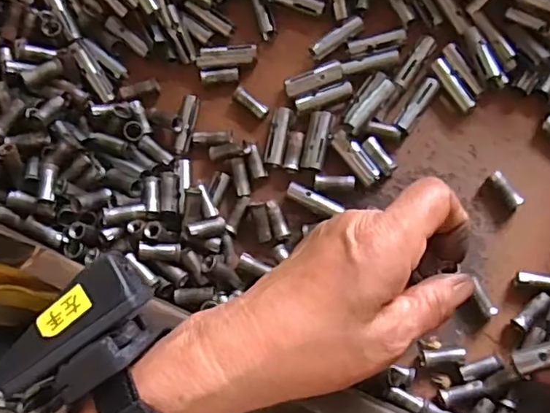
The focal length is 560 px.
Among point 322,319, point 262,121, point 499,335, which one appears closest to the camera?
point 322,319

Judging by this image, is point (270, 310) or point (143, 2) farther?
point (143, 2)

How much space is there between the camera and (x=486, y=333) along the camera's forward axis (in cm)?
33.8

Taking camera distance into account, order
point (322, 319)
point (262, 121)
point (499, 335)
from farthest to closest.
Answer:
point (262, 121), point (499, 335), point (322, 319)

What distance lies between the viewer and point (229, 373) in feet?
0.734

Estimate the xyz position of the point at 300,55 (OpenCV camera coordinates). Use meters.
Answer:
(0.016, -0.099, 0.379)

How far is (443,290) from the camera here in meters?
0.256

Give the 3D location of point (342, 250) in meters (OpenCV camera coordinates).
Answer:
(0.028, 0.019, 0.236)

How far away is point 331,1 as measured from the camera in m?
0.371

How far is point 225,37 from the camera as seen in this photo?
37.7 centimetres

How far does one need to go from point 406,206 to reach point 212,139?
15.4cm

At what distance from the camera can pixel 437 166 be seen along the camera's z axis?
1.175 ft

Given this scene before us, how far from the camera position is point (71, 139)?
339 mm

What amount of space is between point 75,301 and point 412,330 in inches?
5.68

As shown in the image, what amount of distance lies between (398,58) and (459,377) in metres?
0.198

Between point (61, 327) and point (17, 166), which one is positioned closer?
point (61, 327)

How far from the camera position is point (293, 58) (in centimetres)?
37.8

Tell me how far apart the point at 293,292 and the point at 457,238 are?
85 millimetres

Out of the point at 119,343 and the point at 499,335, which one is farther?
the point at 499,335

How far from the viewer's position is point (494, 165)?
356 mm

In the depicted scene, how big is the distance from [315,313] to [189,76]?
209 millimetres

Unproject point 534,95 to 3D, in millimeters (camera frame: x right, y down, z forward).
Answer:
(159, -67, 358)

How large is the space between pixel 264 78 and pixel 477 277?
0.184m
